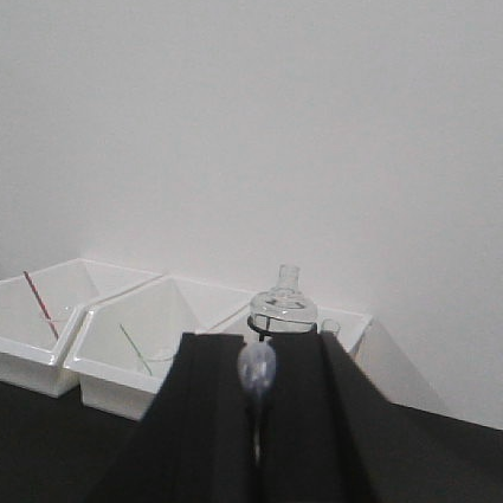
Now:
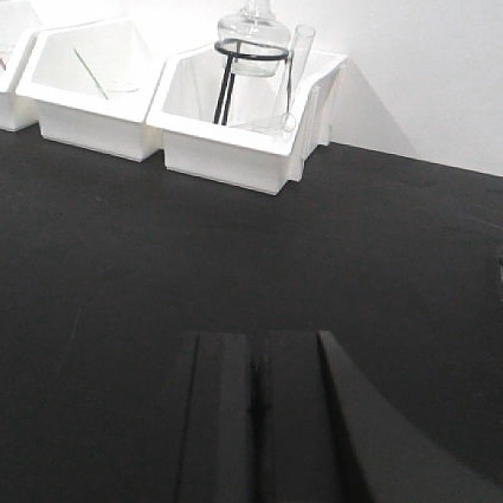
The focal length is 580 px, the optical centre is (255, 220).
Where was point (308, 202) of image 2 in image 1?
hidden
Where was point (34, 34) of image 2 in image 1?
[85, 309]
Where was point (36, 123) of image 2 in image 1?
[77, 388]
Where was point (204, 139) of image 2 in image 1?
hidden
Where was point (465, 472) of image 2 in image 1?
on the gripper
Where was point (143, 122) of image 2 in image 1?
hidden
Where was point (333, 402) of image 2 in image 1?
on the gripper
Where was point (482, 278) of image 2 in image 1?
out of view
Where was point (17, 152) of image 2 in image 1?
[58, 425]
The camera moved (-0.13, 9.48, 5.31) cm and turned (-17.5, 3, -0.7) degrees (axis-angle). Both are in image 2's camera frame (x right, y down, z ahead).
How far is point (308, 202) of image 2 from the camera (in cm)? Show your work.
Same point in image 1: hidden, so can't triangulate
Estimated depth ~ 58.7 cm
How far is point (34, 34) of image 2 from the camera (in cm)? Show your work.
Same point in image 1: (85, 309)
Lens distortion: small
Corrected for the turn = (85, 309) rotated by (17.5, -3, 0.7) degrees = (51, 128)
Shift in y = 128 - 34 = 94 px
Pixels from centre = 128 - 220 = -92 px
Depth = (focal length * move down - pixels from centre * move ahead) / shift = (580 * 9.48 - (-92) * 5.31) / 94 = (5498.4 - (-488.52)) / 94 = 5986.92 / 94 = 63.7 cm
